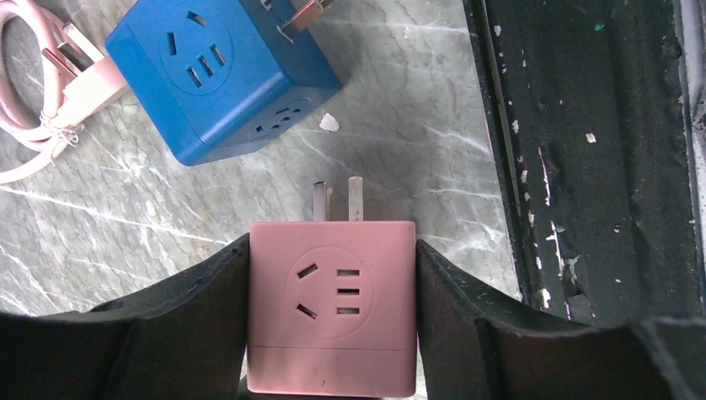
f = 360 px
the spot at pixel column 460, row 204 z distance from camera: 17.2 centimetres.
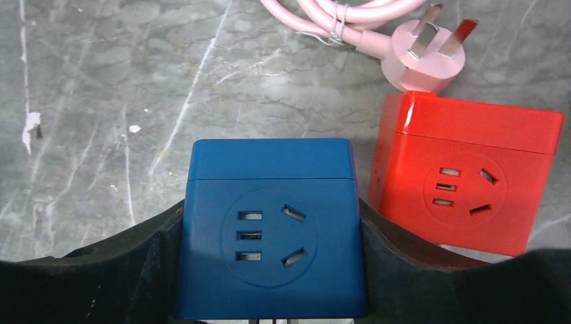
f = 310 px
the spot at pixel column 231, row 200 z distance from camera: 10.3 centimetres.
